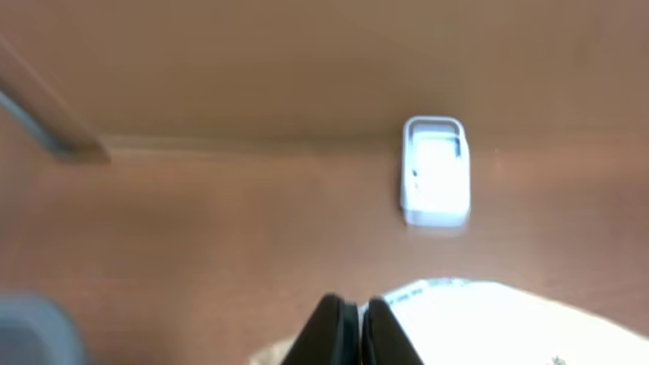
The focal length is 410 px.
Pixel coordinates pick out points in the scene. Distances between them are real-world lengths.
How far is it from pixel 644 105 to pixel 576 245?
0.23 metres

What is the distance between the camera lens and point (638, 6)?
0.45m

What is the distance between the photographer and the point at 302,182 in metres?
0.70

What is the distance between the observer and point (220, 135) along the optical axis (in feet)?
2.34

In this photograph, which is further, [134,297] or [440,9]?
[134,297]

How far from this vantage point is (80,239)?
2.253 ft

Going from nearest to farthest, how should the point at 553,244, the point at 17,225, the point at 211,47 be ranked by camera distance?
the point at 211,47 → the point at 553,244 → the point at 17,225

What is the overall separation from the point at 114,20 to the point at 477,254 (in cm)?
59.4

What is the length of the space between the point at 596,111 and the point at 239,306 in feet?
1.97

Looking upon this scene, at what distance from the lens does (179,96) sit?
644 mm

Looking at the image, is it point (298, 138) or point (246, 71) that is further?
point (298, 138)

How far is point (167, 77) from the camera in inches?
24.17

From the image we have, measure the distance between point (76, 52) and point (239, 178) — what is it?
0.30m

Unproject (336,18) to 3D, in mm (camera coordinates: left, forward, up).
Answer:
(-15, 499, 202)

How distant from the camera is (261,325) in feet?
1.90

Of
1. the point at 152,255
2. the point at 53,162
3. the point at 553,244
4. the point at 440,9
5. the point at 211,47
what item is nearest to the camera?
the point at 440,9

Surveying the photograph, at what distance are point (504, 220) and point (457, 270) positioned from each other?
0.384 feet

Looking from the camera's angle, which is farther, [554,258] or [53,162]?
[53,162]

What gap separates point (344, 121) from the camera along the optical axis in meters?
0.65

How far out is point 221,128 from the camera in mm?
696

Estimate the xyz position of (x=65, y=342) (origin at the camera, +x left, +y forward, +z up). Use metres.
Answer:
(0.180, 0.300, -0.111)

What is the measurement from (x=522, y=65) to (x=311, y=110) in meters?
0.31

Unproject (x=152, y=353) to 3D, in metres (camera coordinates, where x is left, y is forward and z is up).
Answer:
(0.231, 0.574, -0.230)
